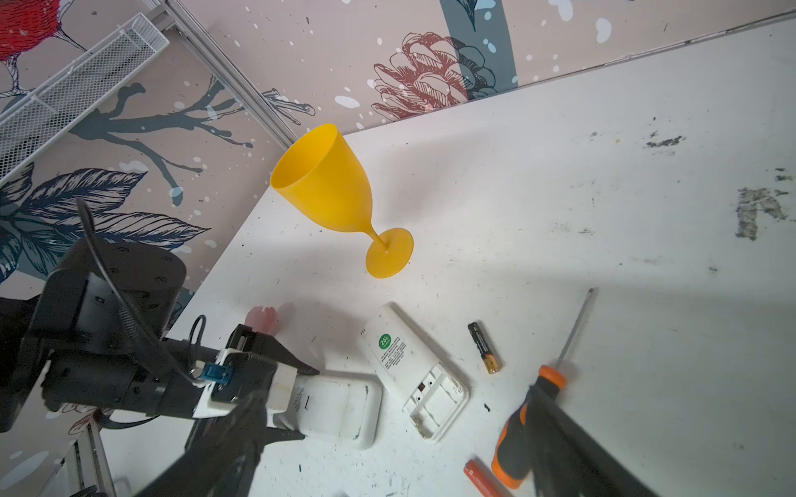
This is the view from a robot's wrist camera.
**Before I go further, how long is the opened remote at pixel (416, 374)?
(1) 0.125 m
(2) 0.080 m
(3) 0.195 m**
1

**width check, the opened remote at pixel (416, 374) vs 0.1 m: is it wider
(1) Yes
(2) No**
2

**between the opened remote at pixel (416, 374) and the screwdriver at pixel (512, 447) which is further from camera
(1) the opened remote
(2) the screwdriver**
1

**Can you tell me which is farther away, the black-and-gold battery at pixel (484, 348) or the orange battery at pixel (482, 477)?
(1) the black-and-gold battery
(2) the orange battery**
1

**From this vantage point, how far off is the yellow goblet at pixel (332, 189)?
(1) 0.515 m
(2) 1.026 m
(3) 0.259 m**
3

